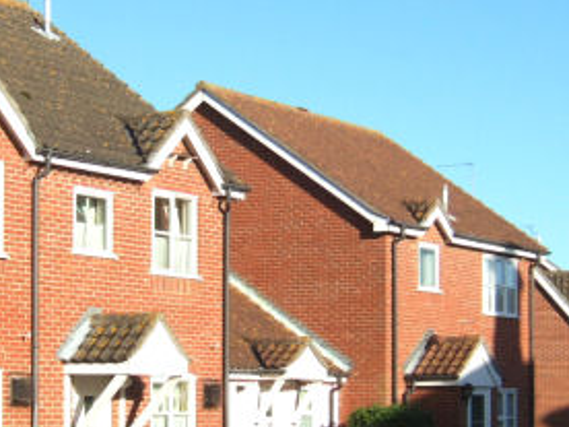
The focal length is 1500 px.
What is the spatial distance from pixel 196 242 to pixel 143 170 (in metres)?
2.39

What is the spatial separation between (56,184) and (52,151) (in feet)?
2.33

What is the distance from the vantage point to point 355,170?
34.2 meters

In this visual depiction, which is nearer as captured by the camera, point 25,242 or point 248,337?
point 25,242

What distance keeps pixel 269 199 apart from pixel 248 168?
83 cm

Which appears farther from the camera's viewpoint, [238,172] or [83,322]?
[238,172]

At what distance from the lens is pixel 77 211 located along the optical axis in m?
24.1

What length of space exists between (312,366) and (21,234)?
7936 millimetres

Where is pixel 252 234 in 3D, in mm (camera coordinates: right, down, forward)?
(-712, 457, 33259)

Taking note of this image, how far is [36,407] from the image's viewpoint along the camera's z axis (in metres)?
22.4

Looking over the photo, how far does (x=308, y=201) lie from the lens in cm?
3242

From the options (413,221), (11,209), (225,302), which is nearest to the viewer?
(11,209)

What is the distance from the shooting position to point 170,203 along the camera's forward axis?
2623cm

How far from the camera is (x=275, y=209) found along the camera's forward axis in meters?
32.9

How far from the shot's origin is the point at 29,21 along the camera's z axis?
28.1 metres

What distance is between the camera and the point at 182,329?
26.0m

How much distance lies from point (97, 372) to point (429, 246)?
39.8 ft

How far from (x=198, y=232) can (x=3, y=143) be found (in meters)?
5.40

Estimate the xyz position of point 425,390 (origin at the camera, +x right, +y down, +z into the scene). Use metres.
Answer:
(2.96, 3.73, 31.74)

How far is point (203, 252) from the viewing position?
1061 inches

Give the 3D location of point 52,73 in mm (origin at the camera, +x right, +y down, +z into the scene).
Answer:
(-4079, -2470, 26311)

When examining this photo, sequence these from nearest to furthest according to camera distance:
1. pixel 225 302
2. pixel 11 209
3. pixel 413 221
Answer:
pixel 11 209, pixel 225 302, pixel 413 221

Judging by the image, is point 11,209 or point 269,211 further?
point 269,211
